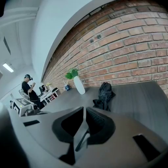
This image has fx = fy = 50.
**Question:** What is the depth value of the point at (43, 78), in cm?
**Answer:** 228.2

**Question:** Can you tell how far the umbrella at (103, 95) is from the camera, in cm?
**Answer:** 28.7

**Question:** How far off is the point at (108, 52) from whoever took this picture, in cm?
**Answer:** 33.2

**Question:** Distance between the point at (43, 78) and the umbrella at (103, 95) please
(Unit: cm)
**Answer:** 314.0

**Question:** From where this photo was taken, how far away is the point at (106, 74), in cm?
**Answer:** 43.9

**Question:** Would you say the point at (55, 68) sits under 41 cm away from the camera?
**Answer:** No

